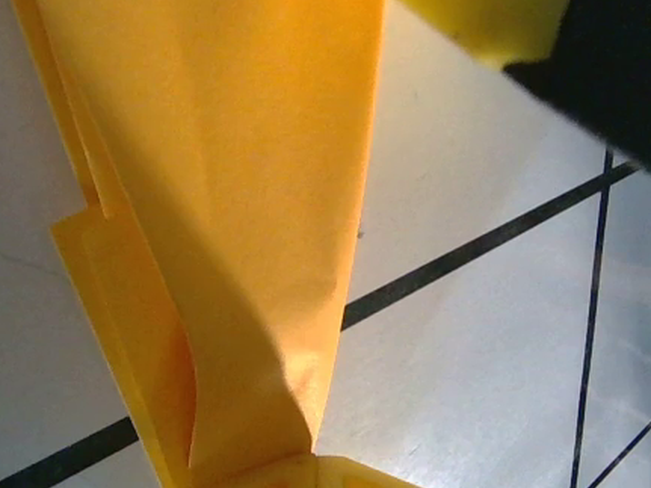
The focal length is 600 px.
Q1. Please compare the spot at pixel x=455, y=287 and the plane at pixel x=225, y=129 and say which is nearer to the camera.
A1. The plane at pixel x=225, y=129.

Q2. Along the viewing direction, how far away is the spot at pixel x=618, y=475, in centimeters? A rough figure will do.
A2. I'd say 20 centimeters.

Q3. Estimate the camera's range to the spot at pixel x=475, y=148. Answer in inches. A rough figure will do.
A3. Around 4 inches.

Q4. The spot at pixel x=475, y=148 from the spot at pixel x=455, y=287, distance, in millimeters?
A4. I get 24 millimeters.

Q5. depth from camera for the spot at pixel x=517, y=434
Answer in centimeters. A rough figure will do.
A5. The camera is 14 centimeters from the spot at pixel x=517, y=434.

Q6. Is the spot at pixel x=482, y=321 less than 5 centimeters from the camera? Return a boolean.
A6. false

